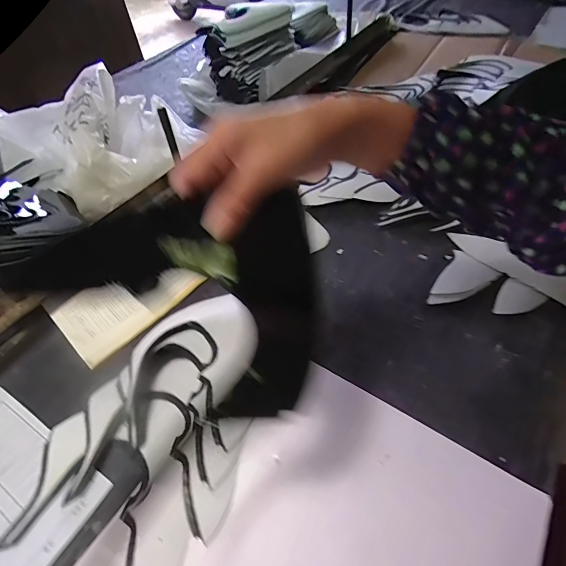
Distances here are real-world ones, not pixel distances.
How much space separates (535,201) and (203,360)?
353mm

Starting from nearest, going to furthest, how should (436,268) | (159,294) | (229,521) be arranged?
(159,294) < (229,521) < (436,268)

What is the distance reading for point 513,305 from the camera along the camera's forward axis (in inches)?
17.05

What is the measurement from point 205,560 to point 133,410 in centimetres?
15.4

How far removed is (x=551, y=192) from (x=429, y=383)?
0.217 meters

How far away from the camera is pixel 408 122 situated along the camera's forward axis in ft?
0.808

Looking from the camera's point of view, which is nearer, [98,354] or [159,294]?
[159,294]

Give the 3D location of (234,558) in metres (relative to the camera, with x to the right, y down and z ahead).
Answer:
(-0.041, 0.231, 0.302)

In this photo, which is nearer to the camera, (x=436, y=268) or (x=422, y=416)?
(x=422, y=416)

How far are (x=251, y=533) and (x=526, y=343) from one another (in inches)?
13.86

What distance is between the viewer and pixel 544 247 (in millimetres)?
296

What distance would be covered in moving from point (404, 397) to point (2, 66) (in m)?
2.304

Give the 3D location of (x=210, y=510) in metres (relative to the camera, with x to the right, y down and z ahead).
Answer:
(-0.065, 0.206, 0.327)

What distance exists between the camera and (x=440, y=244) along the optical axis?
1.646 ft

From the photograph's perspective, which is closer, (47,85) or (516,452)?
(516,452)

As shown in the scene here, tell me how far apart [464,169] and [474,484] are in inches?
10.91

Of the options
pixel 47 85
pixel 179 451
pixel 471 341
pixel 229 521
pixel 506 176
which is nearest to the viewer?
pixel 506 176

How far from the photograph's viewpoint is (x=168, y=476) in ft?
1.139

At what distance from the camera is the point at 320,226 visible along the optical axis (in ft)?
1.784

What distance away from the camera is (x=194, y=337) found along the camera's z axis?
1.376 ft

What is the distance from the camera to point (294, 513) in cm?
31.8

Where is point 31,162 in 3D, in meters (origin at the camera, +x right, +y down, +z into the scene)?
(-0.484, -0.232, 0.687)

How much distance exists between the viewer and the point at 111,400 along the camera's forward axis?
0.402m
